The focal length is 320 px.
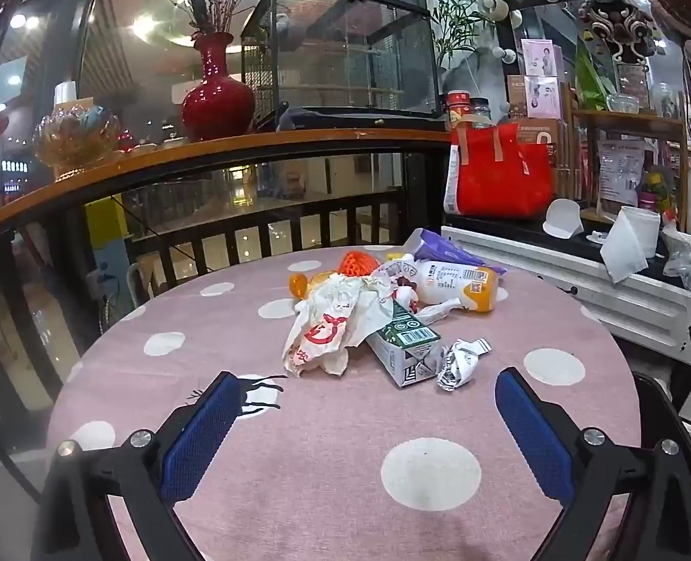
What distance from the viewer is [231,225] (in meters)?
1.19

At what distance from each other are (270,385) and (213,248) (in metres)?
1.02

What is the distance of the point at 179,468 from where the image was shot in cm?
6.4

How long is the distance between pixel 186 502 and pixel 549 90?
1.17 m

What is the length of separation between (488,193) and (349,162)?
82.6 centimetres

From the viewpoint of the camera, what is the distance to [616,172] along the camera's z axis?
1.821 feet

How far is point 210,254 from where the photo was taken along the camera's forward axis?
1.18 metres

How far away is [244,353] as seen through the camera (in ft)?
1.18

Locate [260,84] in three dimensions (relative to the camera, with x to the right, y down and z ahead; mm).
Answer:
(-261, -571, 768)

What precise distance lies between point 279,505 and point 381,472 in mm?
77

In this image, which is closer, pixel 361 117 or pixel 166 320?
pixel 166 320

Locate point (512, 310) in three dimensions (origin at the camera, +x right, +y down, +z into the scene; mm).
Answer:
(232, 41, 392)

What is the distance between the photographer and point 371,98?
0.84 m

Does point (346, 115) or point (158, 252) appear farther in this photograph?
point (158, 252)

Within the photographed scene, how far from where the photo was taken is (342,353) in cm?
30.7

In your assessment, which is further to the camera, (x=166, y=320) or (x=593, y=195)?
(x=593, y=195)

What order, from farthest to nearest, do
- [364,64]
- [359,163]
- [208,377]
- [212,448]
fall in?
[359,163] → [364,64] → [208,377] → [212,448]

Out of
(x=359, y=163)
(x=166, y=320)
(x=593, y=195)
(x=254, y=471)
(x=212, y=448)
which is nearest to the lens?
(x=212, y=448)

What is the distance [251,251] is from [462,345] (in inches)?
44.33

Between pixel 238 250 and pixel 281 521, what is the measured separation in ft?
3.88

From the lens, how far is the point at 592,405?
0.20 m

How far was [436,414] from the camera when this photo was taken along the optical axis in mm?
240

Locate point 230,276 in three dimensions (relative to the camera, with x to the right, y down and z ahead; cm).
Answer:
(-24.8, -0.9, 64.6)
